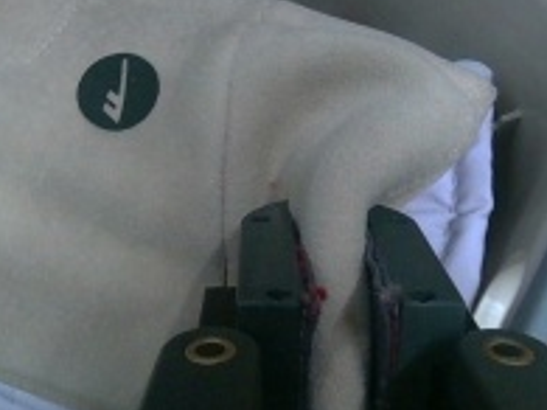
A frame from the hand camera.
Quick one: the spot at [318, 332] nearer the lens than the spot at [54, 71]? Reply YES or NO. YES
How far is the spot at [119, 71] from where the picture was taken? 119 mm
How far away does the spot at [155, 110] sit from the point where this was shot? 113 mm
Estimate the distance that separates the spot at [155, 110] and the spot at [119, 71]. 13 mm
